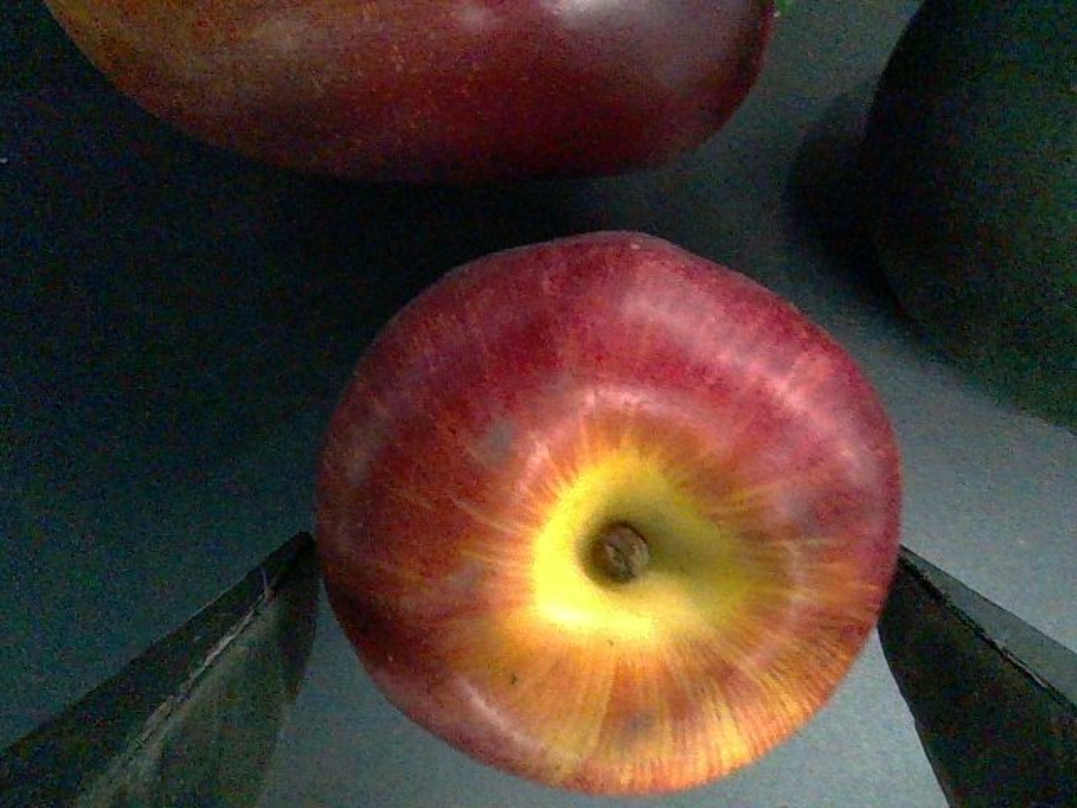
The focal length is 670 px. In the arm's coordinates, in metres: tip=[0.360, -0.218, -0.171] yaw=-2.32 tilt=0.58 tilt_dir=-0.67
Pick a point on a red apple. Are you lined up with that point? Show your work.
Red apple: pixel (606, 507)
Where the gripper would land: (591, 562)
Gap right in the image: about 0.001 m
Gap up in the image: about 0.011 m
Image right, in the arm's axes = (cos(yaw), sin(yaw)) = (cos(-2.32), sin(-2.32)) = (-0.681, -0.732)
Image up, in the arm's axes = (-sin(yaw), cos(yaw)) = (0.732, -0.681)
Move = gap right * image right + gap up * image up = 0.001 * (-0.681, -0.732) + 0.011 * (0.732, -0.681) = (0.007, -0.008) m
Target = tip + move = (0.360, -0.218) + (0.007, -0.008) = (0.367, -0.226) m
Length of the move = sqrt(0.007^2 + (-0.008)^2) = 0.011 m
Lined up (within 0.02 m)? 0.011 < 0.02, so yes
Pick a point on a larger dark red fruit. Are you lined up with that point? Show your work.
Larger dark red fruit: pixel (423, 86)
Where the gripper would land: (591, 562)
Gap right in the image: about -0.023 m
Gap up in the image: about 0.062 m
Image right, in the arm's axes = (cos(yaw), sin(yaw)) = (cos(-2.32), sin(-2.32)) = (-0.681, -0.732)
Image up, in the arm's axes = (-sin(yaw), cos(yaw)) = (0.732, -0.681)
Move = gap right * image right + gap up * image up = -0.023 * (-0.681, -0.732) + 0.062 * (0.732, -0.681) = (0.061, -0.025) m
Target = tip + move = (0.360, -0.218) + (0.061, -0.025) = (0.421, -0.243) m
Length of the move = sqrt(0.061^2 + (-0.025)^2) = 0.066 m
Lined up (within 0.02 m)? 0.066 >= 0.02, so no
